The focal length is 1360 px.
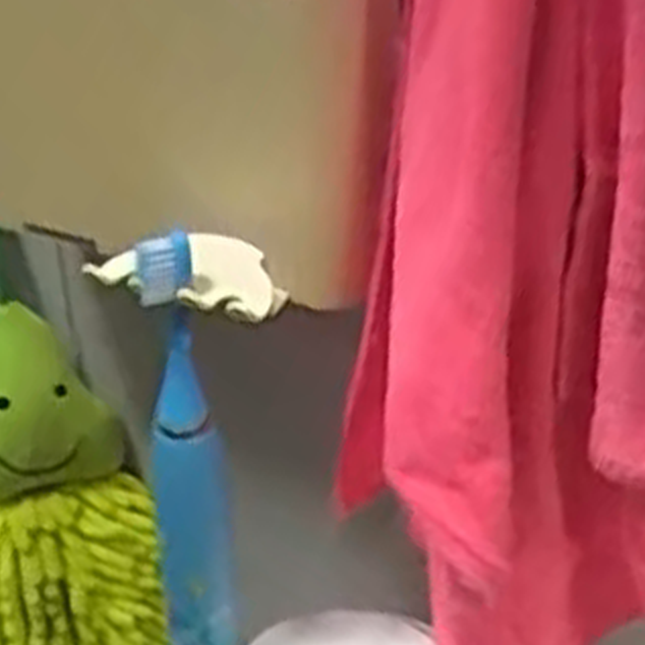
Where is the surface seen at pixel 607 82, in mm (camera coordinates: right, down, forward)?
(71, -60, 343)

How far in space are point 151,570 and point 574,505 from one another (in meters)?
0.241

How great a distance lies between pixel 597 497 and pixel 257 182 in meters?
0.145

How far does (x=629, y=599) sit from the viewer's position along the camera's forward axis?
473mm

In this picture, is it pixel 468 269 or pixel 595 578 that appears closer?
pixel 468 269

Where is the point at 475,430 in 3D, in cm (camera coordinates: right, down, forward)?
(4.4, 3.1, 39.4)

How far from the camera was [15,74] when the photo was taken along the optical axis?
453 mm

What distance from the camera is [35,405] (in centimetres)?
56.2

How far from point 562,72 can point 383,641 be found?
0.244 m

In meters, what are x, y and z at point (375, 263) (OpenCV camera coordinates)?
(0.016, -0.018, 0.406)

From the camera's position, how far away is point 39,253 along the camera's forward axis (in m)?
0.547

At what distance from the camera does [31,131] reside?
46.1 cm

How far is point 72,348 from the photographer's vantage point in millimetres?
569

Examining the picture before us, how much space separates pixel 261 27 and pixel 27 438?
0.809 ft

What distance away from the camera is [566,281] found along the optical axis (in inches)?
15.15

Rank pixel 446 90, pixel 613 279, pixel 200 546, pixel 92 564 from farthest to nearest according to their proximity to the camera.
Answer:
1. pixel 92 564
2. pixel 200 546
3. pixel 613 279
4. pixel 446 90

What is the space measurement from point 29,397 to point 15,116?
14.2 centimetres

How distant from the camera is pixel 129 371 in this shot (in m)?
0.565

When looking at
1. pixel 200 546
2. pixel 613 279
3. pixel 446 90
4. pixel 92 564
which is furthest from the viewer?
pixel 92 564

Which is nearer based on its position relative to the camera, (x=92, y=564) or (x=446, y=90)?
(x=446, y=90)

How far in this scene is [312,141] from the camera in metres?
0.397

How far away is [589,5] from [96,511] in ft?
1.144
